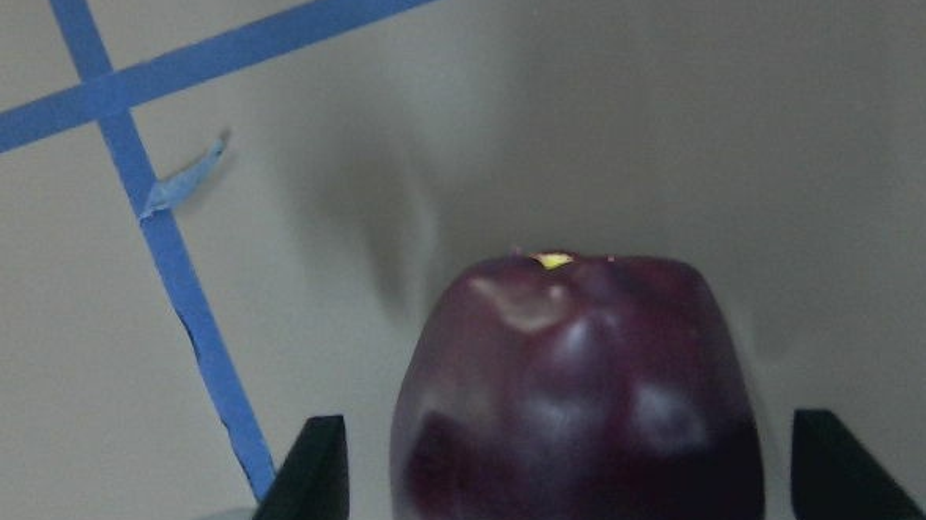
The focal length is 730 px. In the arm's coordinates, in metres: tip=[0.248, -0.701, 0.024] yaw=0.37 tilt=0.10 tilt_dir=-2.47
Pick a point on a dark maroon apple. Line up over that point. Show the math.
Dark maroon apple: pixel (575, 401)
Where the gripper would land: (564, 428)
Error right in the image ≈ 0.003 m
Error up in the image ≈ 0.014 m
Image right, in the arm's axes = (cos(yaw), sin(yaw)) = (cos(0.37), sin(0.37)) = (0.932, 0.362)
Image up, in the arm's axes = (-sin(yaw), cos(yaw)) = (-0.362, 0.932)
Move = error right × image right + error up × image up = 0.003 × (0.932, 0.362) + 0.014 × (-0.362, 0.932) = (-0.002, 0.014) m
Target = tip + move = (0.248, -0.701) + (-0.002, 0.014) = (0.246, -0.687) m
Distance to move = √((-0.002)² + 0.014²) = 0.014 m
Lined up before the move (within 0.02 m)? 0.014 < 0.02, so yes
